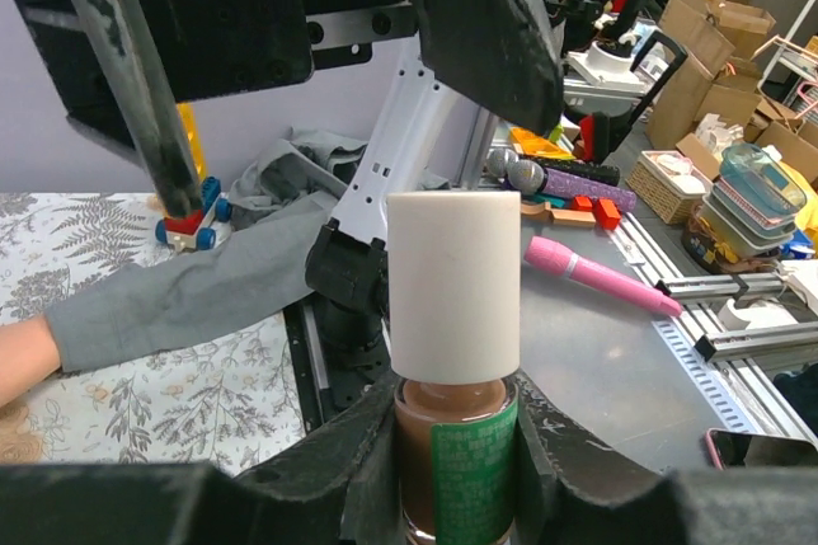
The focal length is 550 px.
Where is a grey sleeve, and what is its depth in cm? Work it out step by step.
Position in the image: (164, 306)
Edges: (187, 254), (219, 336)
Apparent span = √((219 − 187)² + (336 − 254)²) = 88 px
Physical span ≈ 9.4 cm
Distance = focal length × physical span / apparent span = 550 × 9.4 / 88 = 58.8 cm
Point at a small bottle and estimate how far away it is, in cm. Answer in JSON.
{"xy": [452, 228], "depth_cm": 8.6}
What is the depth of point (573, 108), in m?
1.308
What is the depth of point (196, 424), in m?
0.505
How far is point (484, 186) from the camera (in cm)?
91.4
